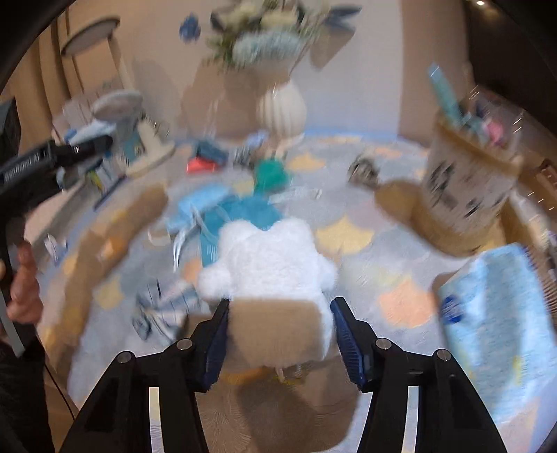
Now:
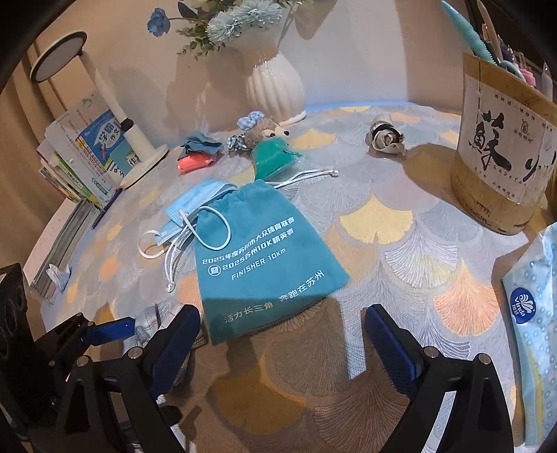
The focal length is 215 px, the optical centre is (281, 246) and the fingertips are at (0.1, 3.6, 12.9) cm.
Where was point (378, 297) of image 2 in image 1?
[336, 291]
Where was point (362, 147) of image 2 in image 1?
[345, 175]
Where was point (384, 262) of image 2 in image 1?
[344, 266]
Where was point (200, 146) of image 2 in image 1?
[210, 154]
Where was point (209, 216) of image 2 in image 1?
[214, 216]
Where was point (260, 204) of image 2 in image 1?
[257, 213]
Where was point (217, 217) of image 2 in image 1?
[221, 217]
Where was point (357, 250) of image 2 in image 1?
[325, 255]
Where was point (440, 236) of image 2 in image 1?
[392, 252]
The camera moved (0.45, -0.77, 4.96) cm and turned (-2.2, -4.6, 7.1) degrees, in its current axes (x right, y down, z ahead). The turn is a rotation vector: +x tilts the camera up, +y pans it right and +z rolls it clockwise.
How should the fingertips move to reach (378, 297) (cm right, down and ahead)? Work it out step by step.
Match in image 1: (336, 291)
Lens distortion: too large to triangulate
Depth by eye ≈ 11.6 cm
Right of the camera ≈ 5.8 cm
Down from the camera ≈ 3.0 cm
Offset = (right, down, depth) − fingertips = (5.8, 3.0, 11.6) − (0.1, 3.6, 12.9) = (5.7, -0.6, -1.3) cm
Would closing now pinch that exact spot? no
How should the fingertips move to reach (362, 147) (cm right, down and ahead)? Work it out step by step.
Match in image 1: (345, 175)
Lens distortion: too large to triangulate
Depth by eye ≈ 20.3 cm
Right of the camera ≈ 8.8 cm
Down from the camera ≈ -10.7 cm
Offset = (right, down, depth) − fingertips = (8.8, -10.7, 20.3) − (0.1, 3.6, 12.9) = (8.7, -14.3, 7.4) cm
Would closing now pinch that exact spot? no
